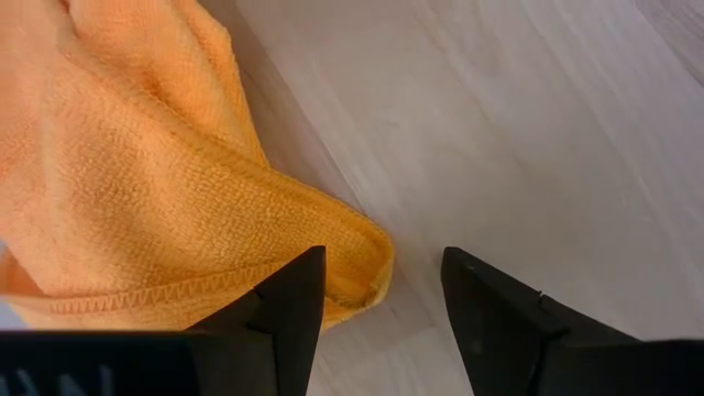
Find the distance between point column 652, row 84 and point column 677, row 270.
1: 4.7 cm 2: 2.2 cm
1: 4.7 cm
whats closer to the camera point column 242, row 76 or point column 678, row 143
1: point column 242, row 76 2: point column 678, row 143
2: point column 678, row 143
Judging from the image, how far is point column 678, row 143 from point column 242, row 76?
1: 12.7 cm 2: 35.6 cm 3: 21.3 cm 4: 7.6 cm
1: 12.7 cm
